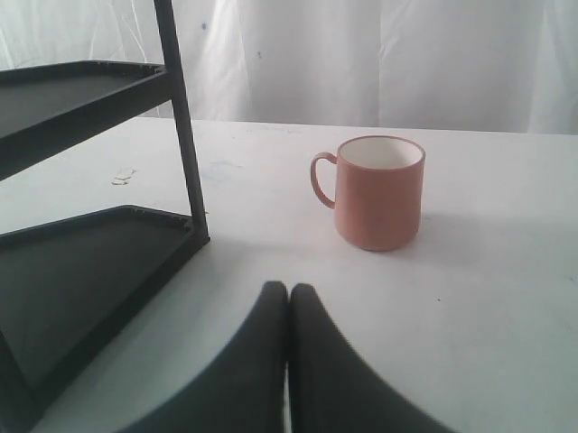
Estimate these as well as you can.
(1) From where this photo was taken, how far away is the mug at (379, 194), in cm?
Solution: 39.9
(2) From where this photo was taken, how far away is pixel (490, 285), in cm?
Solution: 38.6
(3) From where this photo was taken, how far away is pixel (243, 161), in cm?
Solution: 63.7
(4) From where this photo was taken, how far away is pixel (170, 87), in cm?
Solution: 36.5
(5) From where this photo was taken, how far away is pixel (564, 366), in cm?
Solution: 31.0
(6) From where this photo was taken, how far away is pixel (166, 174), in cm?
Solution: 61.1
